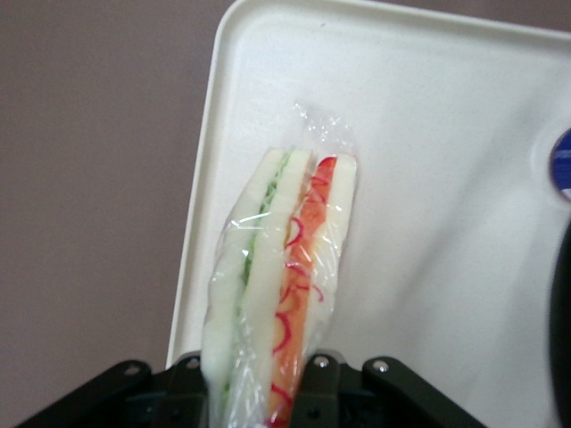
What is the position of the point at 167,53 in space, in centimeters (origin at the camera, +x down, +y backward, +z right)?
(-9.9, -21.0, -7.5)

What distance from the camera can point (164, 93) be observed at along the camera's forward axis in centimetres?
21.3

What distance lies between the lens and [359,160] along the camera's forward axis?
0.205 m

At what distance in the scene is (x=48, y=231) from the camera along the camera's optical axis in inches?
9.00

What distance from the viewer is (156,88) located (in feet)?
0.698

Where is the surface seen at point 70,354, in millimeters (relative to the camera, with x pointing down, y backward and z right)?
(98, -237, -153)

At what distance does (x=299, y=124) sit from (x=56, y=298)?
0.661ft

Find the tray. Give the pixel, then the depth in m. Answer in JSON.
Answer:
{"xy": [464, 106], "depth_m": 0.197}

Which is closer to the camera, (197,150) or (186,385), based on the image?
(186,385)

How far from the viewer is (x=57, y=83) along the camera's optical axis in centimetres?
21.7

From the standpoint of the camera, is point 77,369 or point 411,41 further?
point 77,369

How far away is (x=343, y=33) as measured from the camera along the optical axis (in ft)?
0.648

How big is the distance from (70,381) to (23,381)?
0.035 m

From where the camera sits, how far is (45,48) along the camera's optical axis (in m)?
0.215

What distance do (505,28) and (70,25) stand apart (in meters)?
0.257

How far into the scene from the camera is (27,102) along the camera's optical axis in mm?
220

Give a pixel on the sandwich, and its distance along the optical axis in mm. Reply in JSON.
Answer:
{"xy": [276, 285], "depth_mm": 125}

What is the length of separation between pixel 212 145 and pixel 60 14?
12.7cm

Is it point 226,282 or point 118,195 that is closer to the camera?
point 226,282
